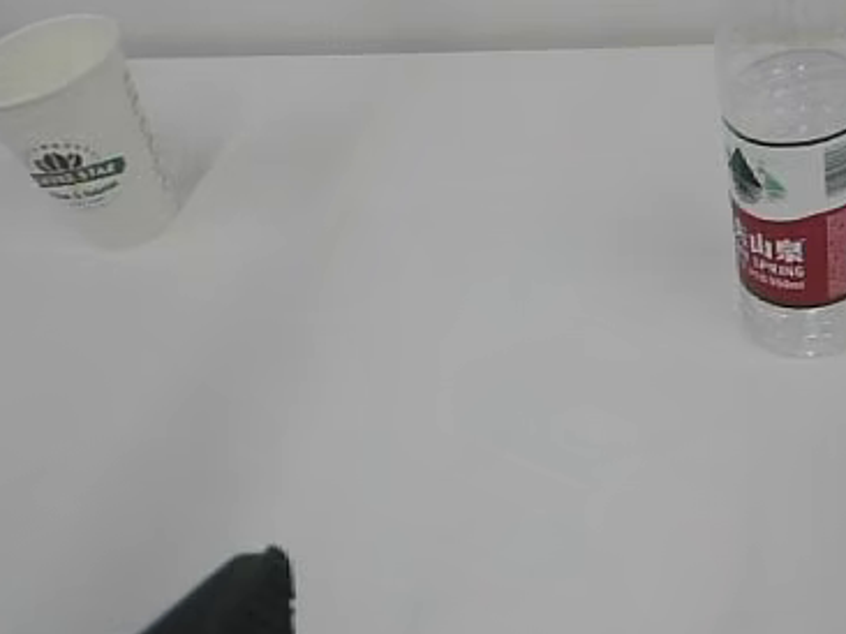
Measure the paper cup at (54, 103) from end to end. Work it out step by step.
True span ≈ 12.5 cm
Endpoints: (28, 25), (102, 245)
Apparent span = √((102 - 28)² + (245 - 25)²) = 232 px
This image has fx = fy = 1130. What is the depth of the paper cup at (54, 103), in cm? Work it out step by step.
Depth = focal length × true span / apparent span = 1130 × 12.5 / 232 = 60.9 cm
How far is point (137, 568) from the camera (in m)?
0.497
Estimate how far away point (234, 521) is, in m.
0.507
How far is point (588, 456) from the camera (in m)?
0.504
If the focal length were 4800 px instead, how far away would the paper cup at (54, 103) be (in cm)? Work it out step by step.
Depth = focal length × true span / apparent span = 4800 × 12.5 / 232 = 258.6 cm
